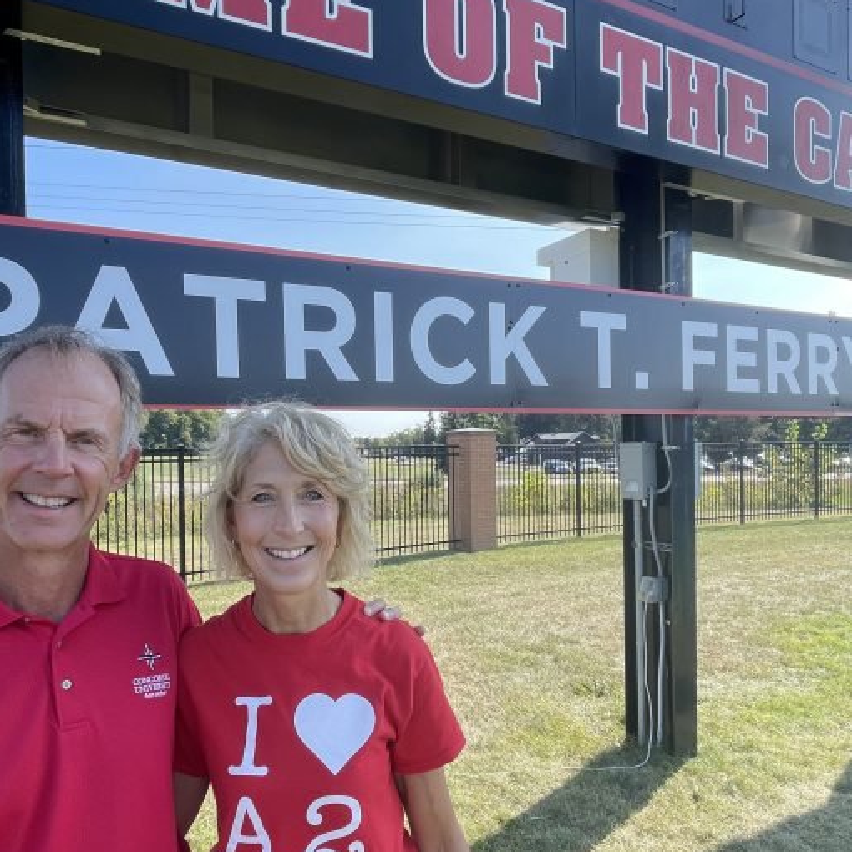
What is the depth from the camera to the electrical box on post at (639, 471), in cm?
462.1
